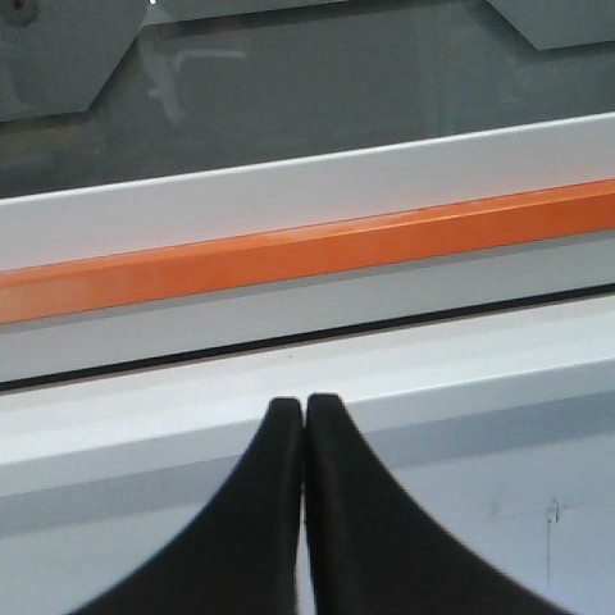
Question: Relative to the hand, does the white cabinet ledge at (446, 372) fall on the left or right?
A. right
B. left
Answer: A

Question: how far forward along the tool axis is the white cabinet ledge at (446, 372) relative to the finger tips
A. 4 inches
B. 7 inches
C. 3 inches
Answer: B

